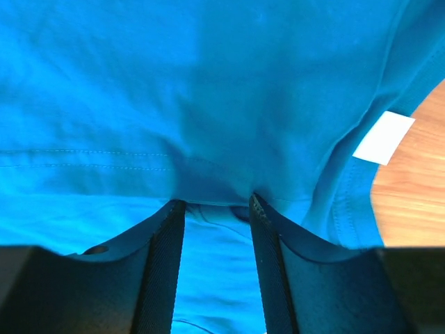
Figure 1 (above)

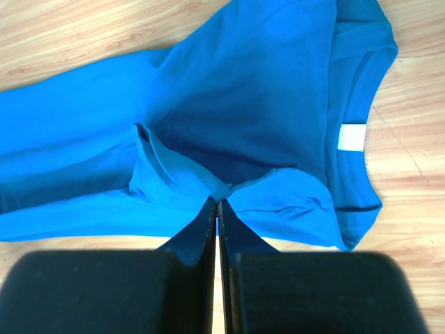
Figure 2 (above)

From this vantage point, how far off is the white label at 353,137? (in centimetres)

24.7 cm

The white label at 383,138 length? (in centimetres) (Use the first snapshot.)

2.6 cm

